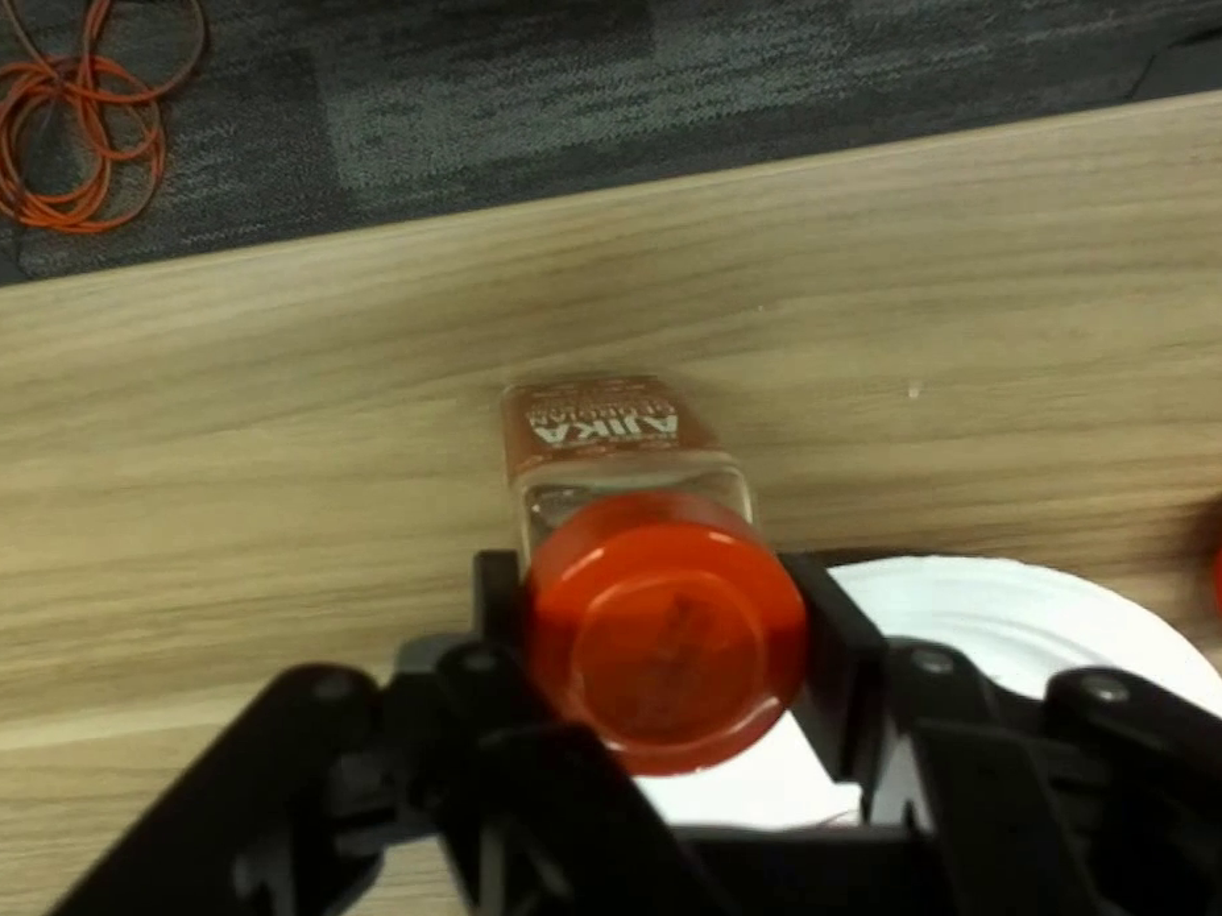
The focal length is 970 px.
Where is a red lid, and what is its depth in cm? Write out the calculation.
Pixel: (663, 601)
Edges: (568, 519), (757, 737)
Size in pixels = √((757 − 568)² + (737 − 519)²) = 289 px
Actual size ≈ 4.4 cm
Depth = focal length × actual size / size in pixels = 970 × 4.4 / 289 = 14.8 cm
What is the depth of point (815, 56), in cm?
121.1
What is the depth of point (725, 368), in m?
0.24
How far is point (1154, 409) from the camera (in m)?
0.24
